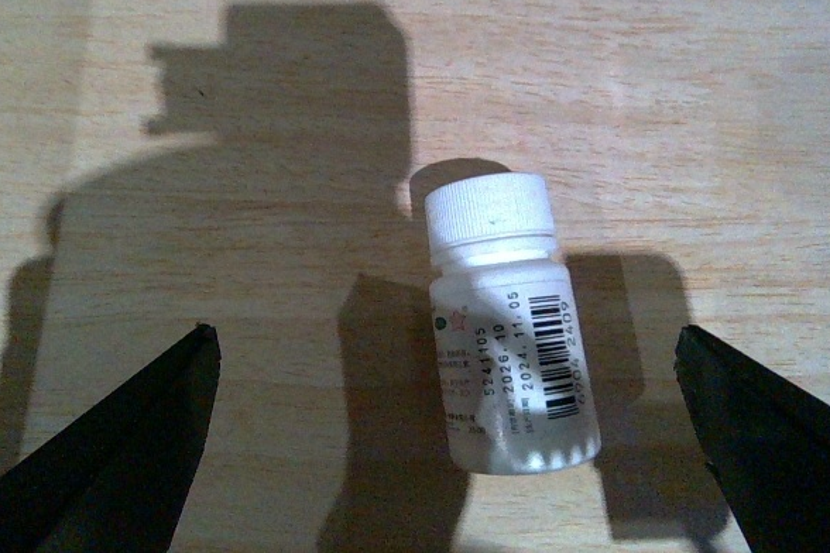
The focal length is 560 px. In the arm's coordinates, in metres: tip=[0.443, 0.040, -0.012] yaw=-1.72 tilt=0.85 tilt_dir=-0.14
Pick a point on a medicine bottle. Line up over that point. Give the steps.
Medicine bottle: pixel (511, 357)
Going straight down, the gripper lands at: (437, 353)
Offset right in the picture ≈ 0.013 m
Offset up in the picture ≈ -0.001 m
Picture right, in the arm's axes = (cos(yaw), sin(yaw)) = (cos(-1.72), sin(-1.72)) = (-0.149, -0.989)
Picture up, in the arm's axes = (-sin(yaw), cos(yaw)) = (0.989, -0.149)
Move = offset right × picture right + offset up × picture up = 0.013 × (-0.149, -0.989) + (-0.001) × (0.989, -0.149) = (-0.003, -0.013) m
Target = tip + move = (0.443, 0.040) + (-0.003, -0.013) = (0.440, 0.027) m
Distance to move = √((-0.003)² + (-0.013)²) = 0.013 m
Lined up before the move (within 0.02 m)? 0.013 < 0.02, so yes
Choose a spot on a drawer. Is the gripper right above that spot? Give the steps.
Drawer: pixel (227, 89)
Going straight down, the gripper lands at: (437, 353)
Offset right in the picture ≈ -0.052 m
Offset up in the picture ≈ 0.066 m
Picture right, in the arm's axes = (cos(yaw), sin(yaw)) = (cos(-1.72), sin(-1.72)) = (-0.149, -0.989)
Picture up, in the arm's axes = (-sin(yaw), cos(yaw)) = (0.989, -0.149)
Move = offset right × picture right + offset up × picture up = -0.052 × (-0.149, -0.989) + 0.066 × (0.989, -0.149) = (0.073, 0.042) m
Target = tip + move = (0.443, 0.040) + (0.073, 0.042) = (0.516, 0.082) m
Distance to move = √(0.073² + 0.042²) = 0.084 m
Lined up (within 0.02 m)? 0.084 ≥ 0.02, so no
